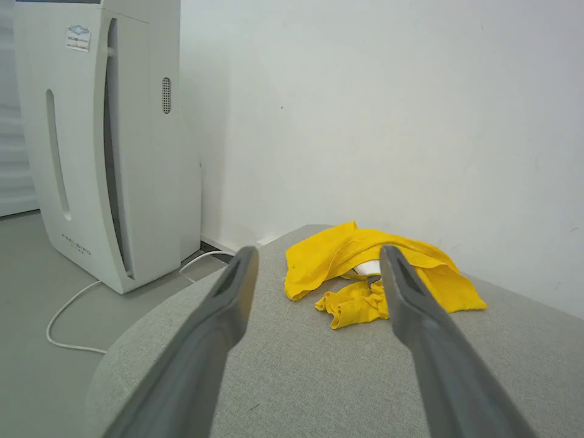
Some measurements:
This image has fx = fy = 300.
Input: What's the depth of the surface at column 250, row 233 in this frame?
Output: 107.1 cm
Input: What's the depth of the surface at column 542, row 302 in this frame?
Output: 61.0 cm
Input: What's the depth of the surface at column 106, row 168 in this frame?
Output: 78.5 cm
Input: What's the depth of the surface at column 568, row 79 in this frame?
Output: 49.2 cm
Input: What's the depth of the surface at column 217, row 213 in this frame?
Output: 113.6 cm
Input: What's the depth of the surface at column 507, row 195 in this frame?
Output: 60.1 cm
